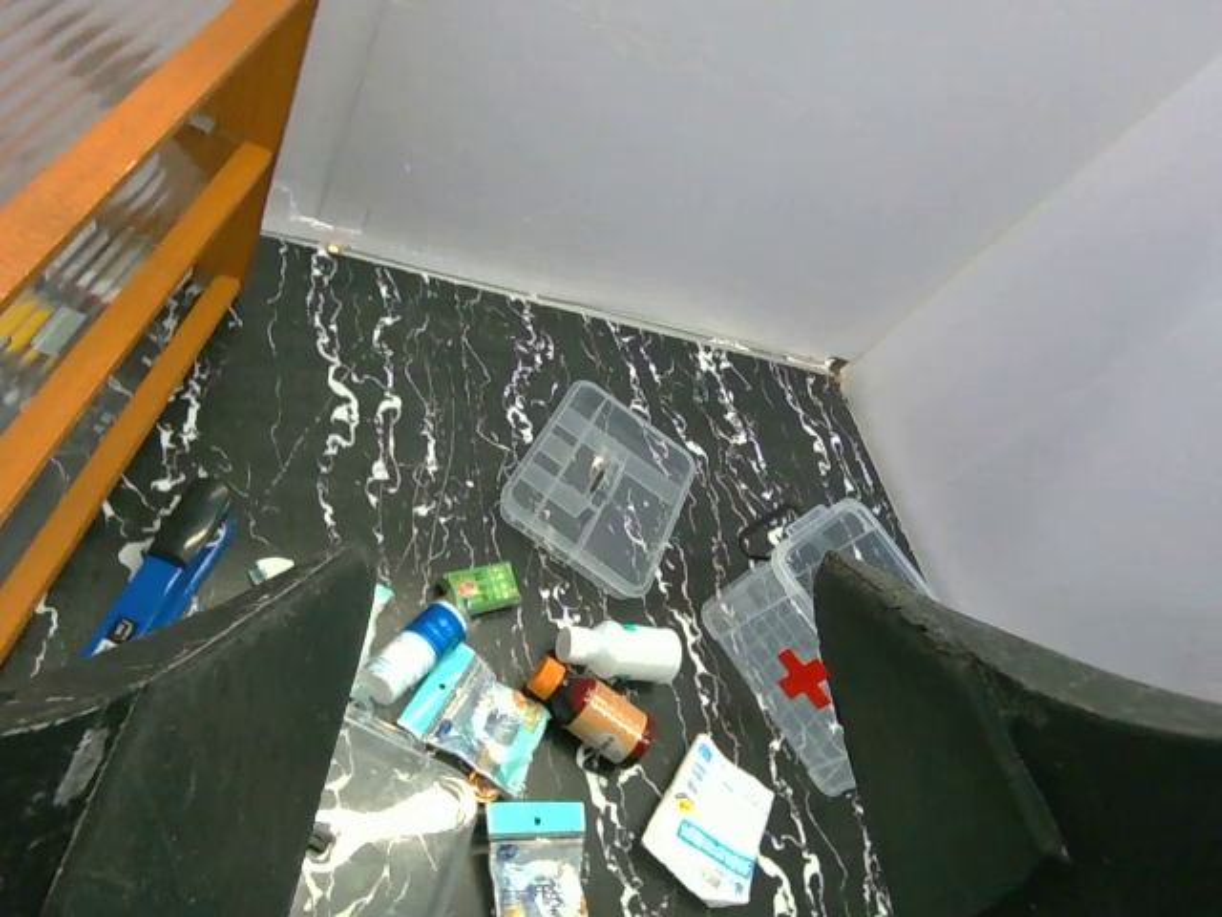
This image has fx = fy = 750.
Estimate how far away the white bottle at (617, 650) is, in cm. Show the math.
Real span ≈ 10.7 cm
Endpoints: (556, 644), (683, 657)
Span in the image = sqrt((683 - 556)^2 + (657 - 644)^2) = 128 px
Distance = focal length * real span / span in the image = 750 * 10.7 / 128 = 62.7 cm
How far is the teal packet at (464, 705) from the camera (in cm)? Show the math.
Real span ≈ 9.3 cm
Endpoints: (425, 680), (534, 750)
Span in the image = sqrt((534 - 425)^2 + (750 - 680)^2) = 130 px
Distance = focal length * real span / span in the image = 750 * 9.3 / 130 = 53.7 cm
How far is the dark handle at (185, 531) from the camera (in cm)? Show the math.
Real span ≈ 5.7 cm
Endpoints: (166, 558), (220, 484)
Span in the image = sqrt((220 - 166)^2 + (558 - 484)^2) = 92 px
Distance = focal length * real span / span in the image = 750 * 5.7 / 92 = 46.5 cm
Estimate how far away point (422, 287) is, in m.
0.772
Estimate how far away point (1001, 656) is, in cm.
8.8
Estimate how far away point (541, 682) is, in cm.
55.5
